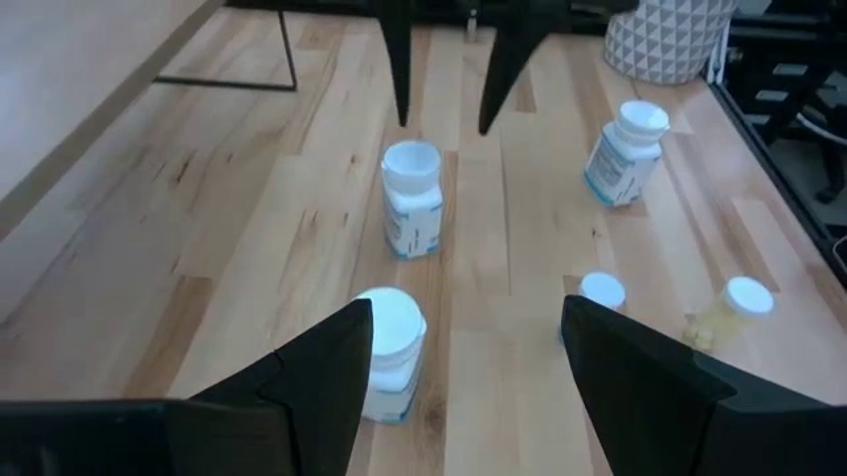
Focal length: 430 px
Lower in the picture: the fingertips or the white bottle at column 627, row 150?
The fingertips
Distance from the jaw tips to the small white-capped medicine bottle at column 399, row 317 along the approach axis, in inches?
3.7
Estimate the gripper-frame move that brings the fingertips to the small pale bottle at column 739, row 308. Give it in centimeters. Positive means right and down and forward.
18.1, 7.2, 13.6
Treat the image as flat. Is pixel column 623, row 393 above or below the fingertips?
Below
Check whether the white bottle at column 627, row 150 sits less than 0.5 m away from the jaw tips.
Yes
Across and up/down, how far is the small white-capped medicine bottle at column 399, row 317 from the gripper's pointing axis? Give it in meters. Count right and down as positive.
-0.025, 0.054
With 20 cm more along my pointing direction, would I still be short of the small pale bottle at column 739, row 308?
No
